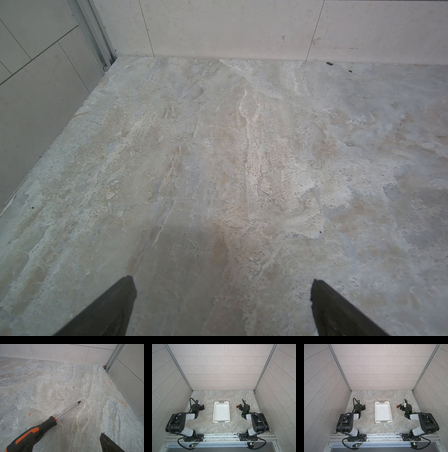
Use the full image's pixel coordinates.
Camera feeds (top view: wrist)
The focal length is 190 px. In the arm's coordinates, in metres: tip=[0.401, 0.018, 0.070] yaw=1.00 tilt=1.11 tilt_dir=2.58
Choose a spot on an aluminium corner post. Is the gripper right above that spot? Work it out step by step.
Aluminium corner post: at (93, 32)
Where the gripper would land: (226, 296)
Offset right in the picture ≈ -0.229 m
Offset up in the picture ≈ 0.376 m
Picture right, in the arm's axes = (cos(yaw), sin(yaw)) = (cos(1.00), sin(1.00)) = (0.540, 0.841)
Picture up, in the arm's axes = (-sin(yaw), cos(yaw)) = (-0.841, 0.540)
Move = offset right × picture right + offset up × picture up = -0.229 × (0.540, 0.841) + 0.376 × (-0.841, 0.540) = (-0.440, 0.010) m
Target = tip + move = (0.401, 0.018) + (-0.440, 0.010) = (-0.039, 0.028) m
Distance to move = √((-0.440)² + 0.010²) = 0.440 m
Lined up (within 0.02 m)? 0.440 ≥ 0.02, so no
